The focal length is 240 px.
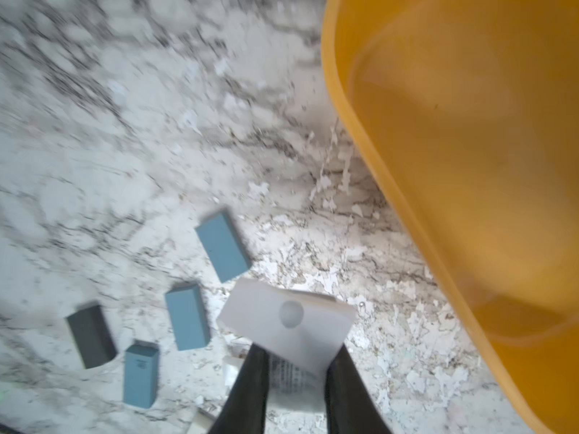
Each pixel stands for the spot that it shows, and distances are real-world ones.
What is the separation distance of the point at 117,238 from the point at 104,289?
0.043 metres

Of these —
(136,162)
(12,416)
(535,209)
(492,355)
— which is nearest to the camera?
(492,355)

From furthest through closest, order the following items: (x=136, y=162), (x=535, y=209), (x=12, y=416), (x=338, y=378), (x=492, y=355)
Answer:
(x=12, y=416) → (x=136, y=162) → (x=535, y=209) → (x=492, y=355) → (x=338, y=378)

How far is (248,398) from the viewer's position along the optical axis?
6.6 centimetres

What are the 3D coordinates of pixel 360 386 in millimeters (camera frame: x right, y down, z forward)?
(21, 46, 70)

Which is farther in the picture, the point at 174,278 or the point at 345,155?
the point at 174,278

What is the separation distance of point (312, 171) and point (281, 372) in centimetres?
12.3

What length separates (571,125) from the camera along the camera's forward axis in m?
0.148

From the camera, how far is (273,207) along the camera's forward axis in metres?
0.179

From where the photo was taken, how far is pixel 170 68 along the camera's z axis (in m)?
0.175

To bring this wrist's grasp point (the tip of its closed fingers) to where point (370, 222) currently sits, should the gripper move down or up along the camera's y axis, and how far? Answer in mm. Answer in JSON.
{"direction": "up", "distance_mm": 46}

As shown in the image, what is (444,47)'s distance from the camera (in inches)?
5.91

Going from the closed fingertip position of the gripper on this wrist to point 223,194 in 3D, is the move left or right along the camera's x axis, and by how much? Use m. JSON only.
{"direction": "left", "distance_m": 0.051}

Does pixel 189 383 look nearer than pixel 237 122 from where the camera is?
No

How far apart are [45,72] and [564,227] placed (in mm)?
380

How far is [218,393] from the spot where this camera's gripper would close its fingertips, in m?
0.151

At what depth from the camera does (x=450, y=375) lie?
0.585ft

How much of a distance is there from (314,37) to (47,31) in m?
0.200

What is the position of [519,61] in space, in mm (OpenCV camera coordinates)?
(141, -89, 147)

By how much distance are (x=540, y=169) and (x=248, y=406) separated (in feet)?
0.672

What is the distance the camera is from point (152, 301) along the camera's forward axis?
0.655 ft

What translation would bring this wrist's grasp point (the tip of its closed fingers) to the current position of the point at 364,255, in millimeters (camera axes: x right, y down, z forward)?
(53, -24, 80)

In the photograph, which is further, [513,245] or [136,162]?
[136,162]

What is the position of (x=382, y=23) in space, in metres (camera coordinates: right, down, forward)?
(0.058, -0.113, 0.151)

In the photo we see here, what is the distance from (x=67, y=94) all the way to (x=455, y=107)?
0.913 feet

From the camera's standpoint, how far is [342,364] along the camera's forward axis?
77mm

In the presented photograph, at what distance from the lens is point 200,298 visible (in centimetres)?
19.2
